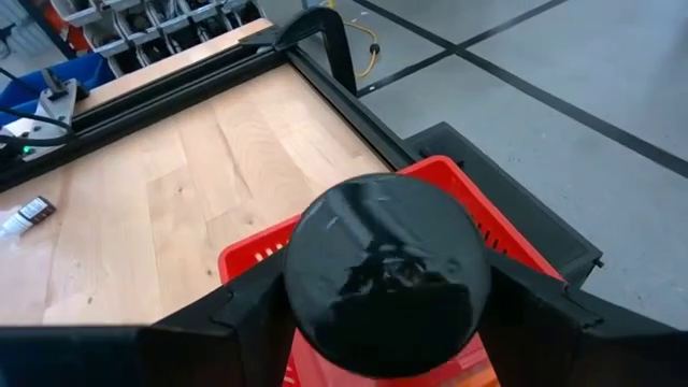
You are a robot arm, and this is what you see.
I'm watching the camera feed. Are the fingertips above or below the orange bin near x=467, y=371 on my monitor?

above

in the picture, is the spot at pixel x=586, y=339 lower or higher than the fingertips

lower

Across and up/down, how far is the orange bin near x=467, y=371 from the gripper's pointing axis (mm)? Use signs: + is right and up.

+38, -59

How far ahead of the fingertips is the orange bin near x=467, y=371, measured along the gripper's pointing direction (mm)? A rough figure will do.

9

